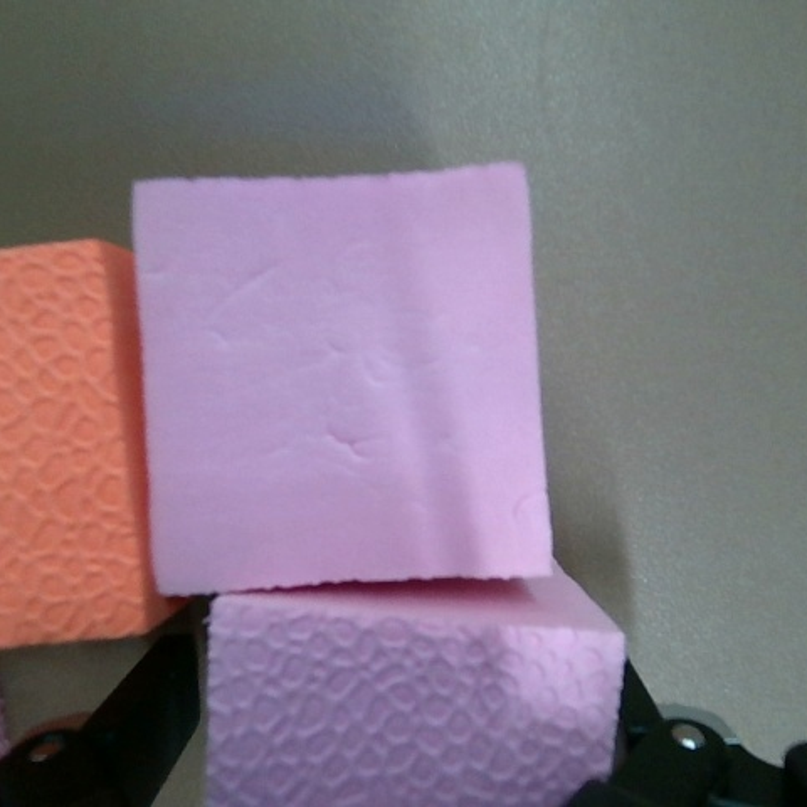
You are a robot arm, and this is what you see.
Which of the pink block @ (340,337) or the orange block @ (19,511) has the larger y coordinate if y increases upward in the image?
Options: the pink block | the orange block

the pink block

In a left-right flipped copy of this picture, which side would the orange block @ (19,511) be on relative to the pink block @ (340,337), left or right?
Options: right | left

right

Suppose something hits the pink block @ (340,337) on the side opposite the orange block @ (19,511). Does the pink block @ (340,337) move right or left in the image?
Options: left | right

left

